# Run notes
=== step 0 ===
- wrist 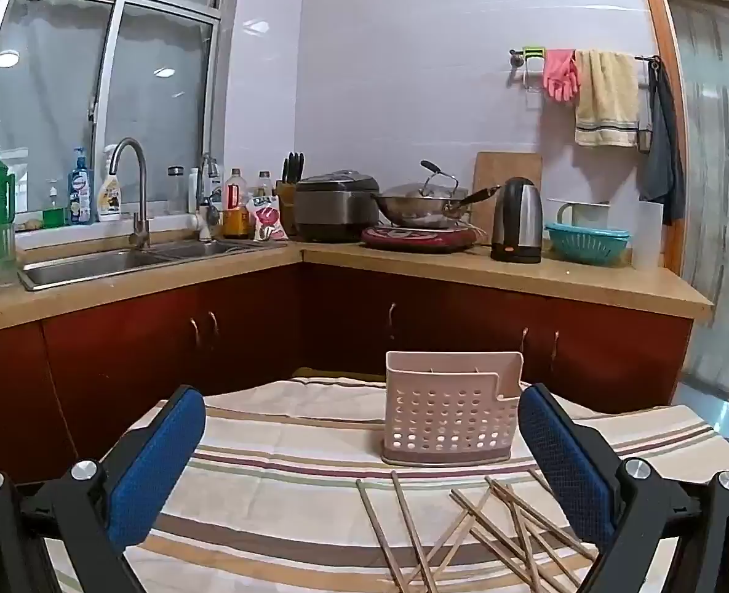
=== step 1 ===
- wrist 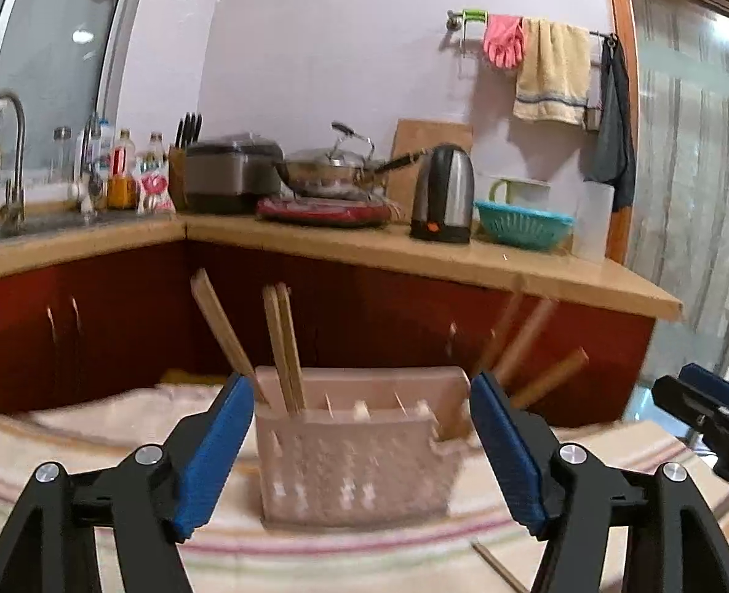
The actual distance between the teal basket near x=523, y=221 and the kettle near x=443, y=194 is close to 236 mm.
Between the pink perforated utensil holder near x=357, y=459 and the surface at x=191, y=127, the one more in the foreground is the pink perforated utensil holder near x=357, y=459.
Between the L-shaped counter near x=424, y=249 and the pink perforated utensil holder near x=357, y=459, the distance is 534 mm.
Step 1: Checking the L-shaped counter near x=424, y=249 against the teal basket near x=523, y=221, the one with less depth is the L-shaped counter.
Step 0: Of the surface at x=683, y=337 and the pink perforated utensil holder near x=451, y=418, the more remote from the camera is the surface at x=683, y=337.
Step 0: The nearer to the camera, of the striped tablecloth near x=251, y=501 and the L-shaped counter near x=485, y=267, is the striped tablecloth.
